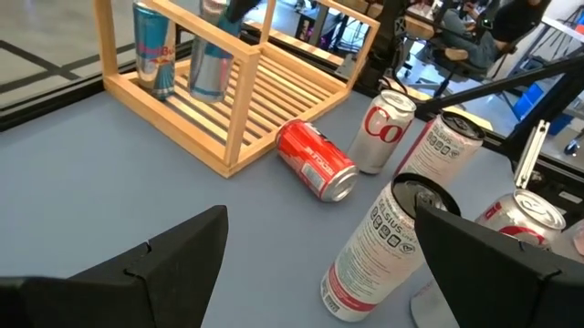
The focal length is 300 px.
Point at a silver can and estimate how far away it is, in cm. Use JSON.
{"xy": [386, 122], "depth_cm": 40.6}
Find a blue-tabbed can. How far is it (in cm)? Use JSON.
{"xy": [155, 32], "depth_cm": 37.0}
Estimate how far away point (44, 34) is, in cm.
201.4
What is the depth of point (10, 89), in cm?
153.9
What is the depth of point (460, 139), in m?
0.32
